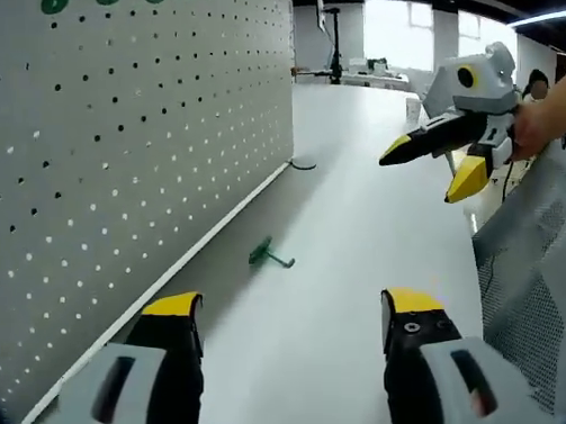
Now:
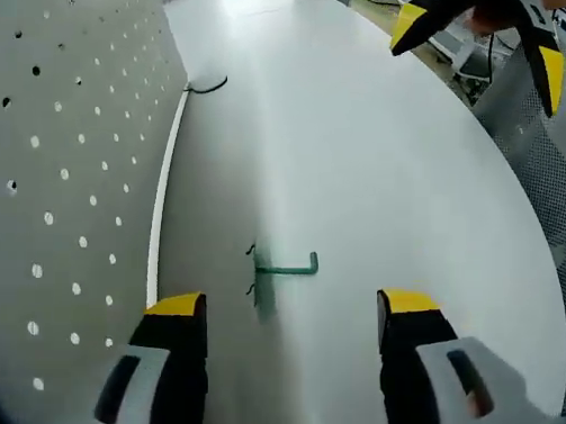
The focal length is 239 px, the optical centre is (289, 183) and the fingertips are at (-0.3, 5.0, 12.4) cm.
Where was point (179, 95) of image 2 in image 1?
[280, 163]
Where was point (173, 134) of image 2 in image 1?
[257, 191]
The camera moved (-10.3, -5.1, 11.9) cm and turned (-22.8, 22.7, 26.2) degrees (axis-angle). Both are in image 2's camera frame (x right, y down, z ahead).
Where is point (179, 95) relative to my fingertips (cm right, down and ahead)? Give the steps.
Match in image 1: (280, 163)
Lens distortion: too large to triangulate
Depth ≈ 26.1 cm
Right of the camera ≈ -13.8 cm
Down from the camera ≈ -11.1 cm
From the fingertips = (right, down, depth) − fingertips = (-13.8, -11.1, 26.1) − (-0.3, 5.0, 12.4) = (-13.5, -16.1, 13.7) cm
Would the fingertips close on that exact spot? no
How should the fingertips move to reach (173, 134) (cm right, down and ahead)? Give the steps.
Match in image 1: (257, 191)
Lens distortion: too large to triangulate
Depth ≈ 23.3 cm
Right of the camera ≈ -12.5 cm
Down from the camera ≈ -5.3 cm
From the fingertips = (right, down, depth) − fingertips = (-12.5, -5.3, 23.3) − (-0.3, 5.0, 12.4) = (-12.2, -10.3, 10.9) cm
Would the fingertips close on that exact spot? no
